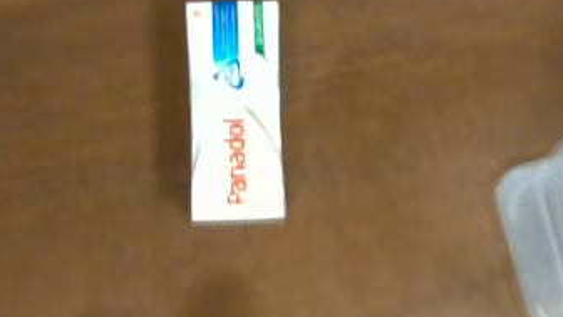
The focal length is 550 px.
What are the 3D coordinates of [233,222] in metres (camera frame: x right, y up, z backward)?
(-0.028, -0.039, -0.329)

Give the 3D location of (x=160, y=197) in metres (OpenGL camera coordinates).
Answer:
(-0.072, -0.023, -0.331)

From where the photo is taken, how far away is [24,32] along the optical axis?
34.2cm

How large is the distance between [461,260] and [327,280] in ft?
0.275

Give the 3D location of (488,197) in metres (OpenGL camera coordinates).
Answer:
(0.129, -0.024, -0.330)

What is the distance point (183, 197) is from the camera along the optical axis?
0.331m

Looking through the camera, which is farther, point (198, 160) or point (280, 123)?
point (280, 123)

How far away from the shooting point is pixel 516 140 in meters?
0.335

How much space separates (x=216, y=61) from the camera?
0.310 metres

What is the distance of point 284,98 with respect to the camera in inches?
13.30

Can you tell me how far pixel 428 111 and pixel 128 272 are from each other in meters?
0.207

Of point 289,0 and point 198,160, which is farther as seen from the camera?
point 289,0

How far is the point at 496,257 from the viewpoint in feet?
1.070

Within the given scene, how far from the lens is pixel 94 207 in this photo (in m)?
0.330

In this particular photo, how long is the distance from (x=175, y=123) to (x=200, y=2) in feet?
0.251

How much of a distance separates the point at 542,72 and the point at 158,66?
0.241 metres

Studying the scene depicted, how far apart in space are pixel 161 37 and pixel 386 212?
174 millimetres

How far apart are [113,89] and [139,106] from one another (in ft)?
0.063

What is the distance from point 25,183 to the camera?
0.332m

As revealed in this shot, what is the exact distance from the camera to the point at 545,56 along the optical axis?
1.117 ft
